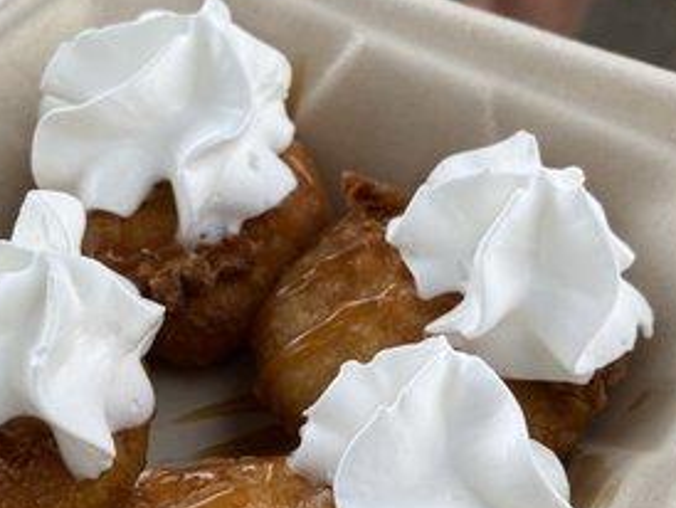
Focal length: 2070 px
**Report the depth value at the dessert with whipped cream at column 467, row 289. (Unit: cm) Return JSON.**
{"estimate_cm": 34.4}

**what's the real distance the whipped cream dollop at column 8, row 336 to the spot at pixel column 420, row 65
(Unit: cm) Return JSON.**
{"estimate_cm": 9.9}

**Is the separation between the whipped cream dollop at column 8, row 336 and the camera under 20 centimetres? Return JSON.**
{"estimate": false}

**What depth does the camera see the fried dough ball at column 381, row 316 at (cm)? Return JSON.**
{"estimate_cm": 34.8}

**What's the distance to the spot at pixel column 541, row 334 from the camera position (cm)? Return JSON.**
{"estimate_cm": 34.1}

